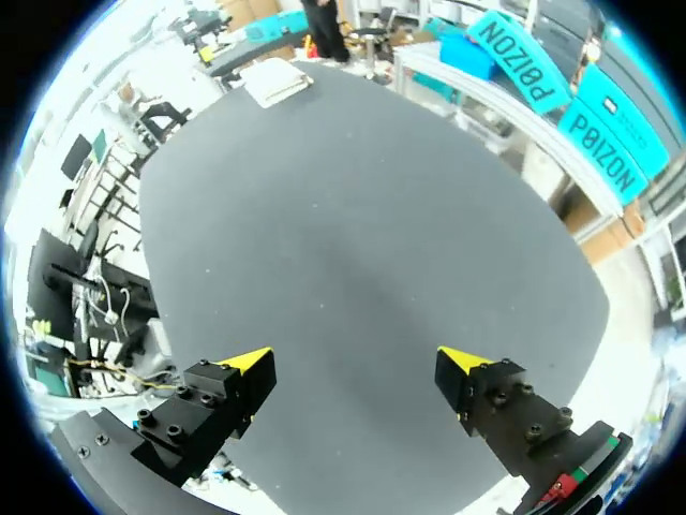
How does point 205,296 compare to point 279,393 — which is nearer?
point 279,393

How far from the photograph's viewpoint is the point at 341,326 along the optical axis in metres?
0.270

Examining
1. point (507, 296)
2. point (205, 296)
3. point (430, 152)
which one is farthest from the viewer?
point (430, 152)

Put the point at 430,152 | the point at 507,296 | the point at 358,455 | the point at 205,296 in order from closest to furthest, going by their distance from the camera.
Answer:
the point at 358,455
the point at 507,296
the point at 205,296
the point at 430,152

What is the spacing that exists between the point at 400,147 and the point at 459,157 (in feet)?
0.358

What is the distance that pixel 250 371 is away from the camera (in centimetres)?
8.4

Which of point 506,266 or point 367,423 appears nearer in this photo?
point 367,423

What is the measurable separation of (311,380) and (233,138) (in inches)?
20.48

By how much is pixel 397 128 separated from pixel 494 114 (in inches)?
39.16

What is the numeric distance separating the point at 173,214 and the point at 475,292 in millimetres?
575

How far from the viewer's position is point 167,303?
298 mm

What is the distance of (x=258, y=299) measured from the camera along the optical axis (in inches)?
11.34

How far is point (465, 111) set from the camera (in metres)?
0.853

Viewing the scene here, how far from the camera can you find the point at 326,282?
289 mm

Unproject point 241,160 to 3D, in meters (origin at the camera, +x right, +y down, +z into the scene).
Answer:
(-0.229, -0.215, 0.382)

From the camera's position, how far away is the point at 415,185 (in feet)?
1.077

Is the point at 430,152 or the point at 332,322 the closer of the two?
the point at 332,322

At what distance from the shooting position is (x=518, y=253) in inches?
11.09

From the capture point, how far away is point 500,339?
24.7 centimetres

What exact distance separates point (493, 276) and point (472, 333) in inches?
3.39

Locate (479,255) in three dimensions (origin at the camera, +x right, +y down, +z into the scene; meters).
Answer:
(0.175, -0.015, 0.285)

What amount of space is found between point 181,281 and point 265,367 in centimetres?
33.0

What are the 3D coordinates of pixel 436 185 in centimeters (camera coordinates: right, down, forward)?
(12.9, -12.9, 32.7)
